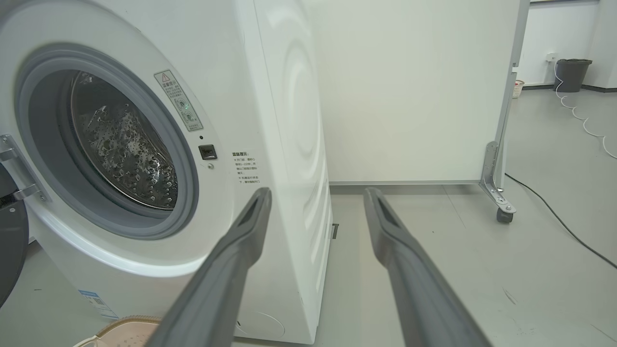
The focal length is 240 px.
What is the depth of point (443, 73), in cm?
70.5
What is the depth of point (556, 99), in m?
1.911
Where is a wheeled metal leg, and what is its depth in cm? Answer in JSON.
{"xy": [506, 210], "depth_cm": 72.7}
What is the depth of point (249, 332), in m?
0.479
